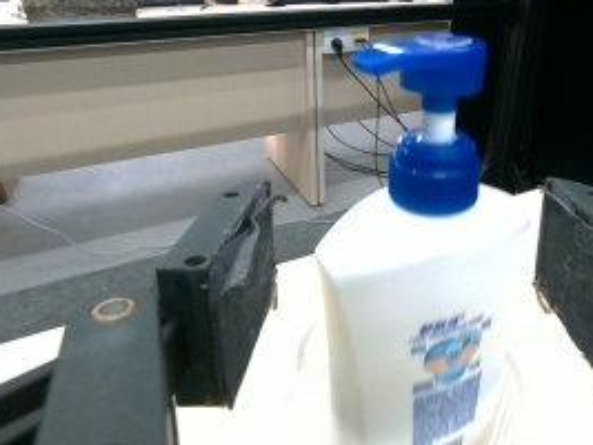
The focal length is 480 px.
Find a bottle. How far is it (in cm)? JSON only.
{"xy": [418, 254], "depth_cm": 18.1}
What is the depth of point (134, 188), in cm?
207.6
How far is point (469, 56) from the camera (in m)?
0.164
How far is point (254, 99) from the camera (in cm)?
161.2
